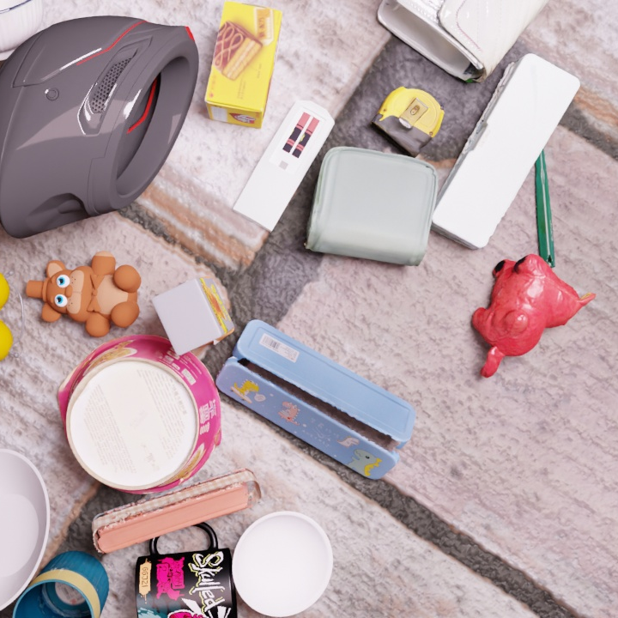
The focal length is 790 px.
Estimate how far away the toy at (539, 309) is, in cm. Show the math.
Edges: (483, 376), (593, 293)
Physical size ≈ 14.2 cm
Apparent size = √((593 − 483)² + (376 − 293)²) = 138 px
Depth = focal length × physical size ÷ apparent size = 790 × 14.2 ÷ 138 = 81.3 cm
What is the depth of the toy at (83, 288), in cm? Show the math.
Edges: (25, 286), (139, 286)
Physical size ≈ 12.3 cm
Apparent size = 139 − 25 = 114 px
Depth = focal length × physical size ÷ apparent size = 790 × 12.3 ÷ 114 = 85.2 cm
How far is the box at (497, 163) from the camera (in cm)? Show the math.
Edges: (550, 62), (448, 237)
Physical size ≈ 21.0 cm
Apparent size = √((550 − 448)² + (237 − 62)²) = 203 px
Depth = focal length × physical size ÷ apparent size = 790 × 21.0 ÷ 203 = 81.7 cm
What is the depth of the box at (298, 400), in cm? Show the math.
Edges: (233, 348), (405, 444)
Physical size ≈ 21.2 cm
Apparent size = √((405 − 233)² + (444 − 348)²) = 197 px
Depth = focal length × physical size ÷ apparent size = 790 × 21.2 ÷ 197 = 85.0 cm
